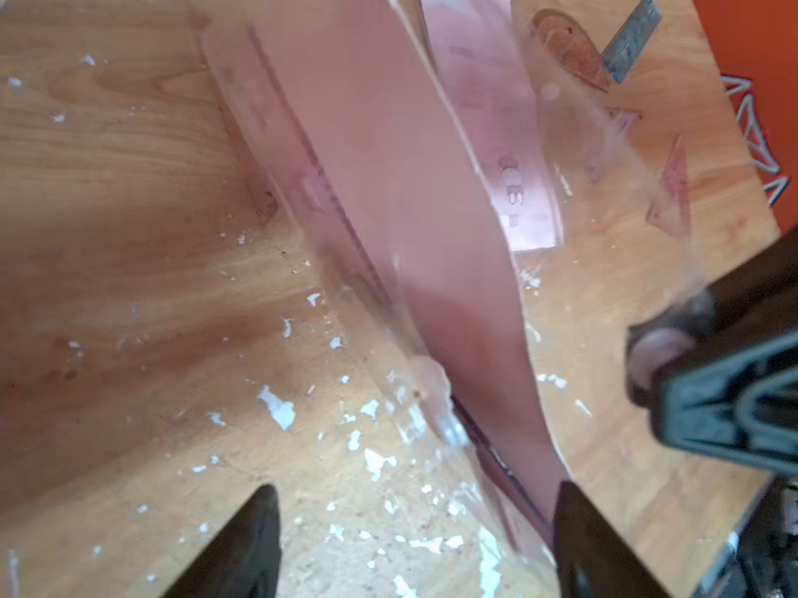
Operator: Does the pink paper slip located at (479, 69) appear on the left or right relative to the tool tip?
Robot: Right
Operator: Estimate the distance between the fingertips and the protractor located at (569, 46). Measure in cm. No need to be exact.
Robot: 39 centimetres
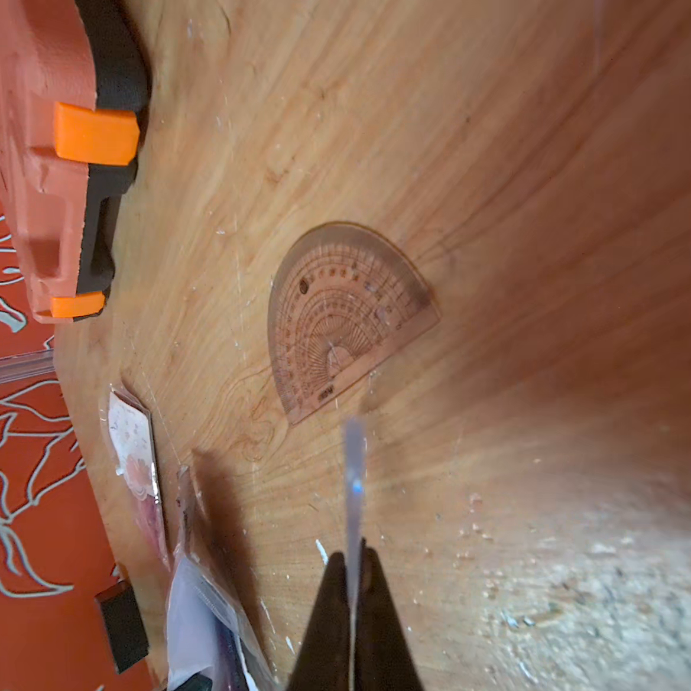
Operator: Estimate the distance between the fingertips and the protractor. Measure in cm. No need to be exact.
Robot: 8 centimetres
